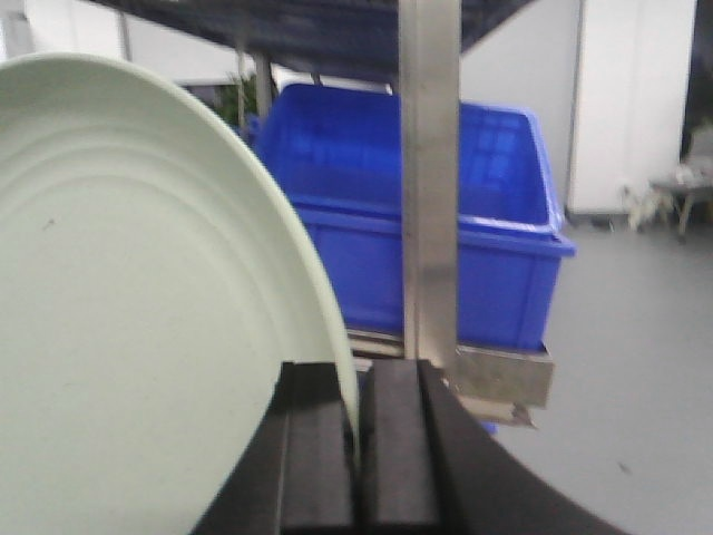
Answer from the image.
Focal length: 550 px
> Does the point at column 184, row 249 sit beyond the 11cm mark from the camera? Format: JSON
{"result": true}
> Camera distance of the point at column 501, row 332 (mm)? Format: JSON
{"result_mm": 718}
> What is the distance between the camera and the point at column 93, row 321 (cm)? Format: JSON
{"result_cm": 17.5}
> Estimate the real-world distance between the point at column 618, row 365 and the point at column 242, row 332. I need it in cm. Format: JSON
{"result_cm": 255.5}
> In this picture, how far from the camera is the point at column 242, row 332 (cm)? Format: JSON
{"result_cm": 15.3}
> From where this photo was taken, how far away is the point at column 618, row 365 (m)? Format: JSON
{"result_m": 2.380}
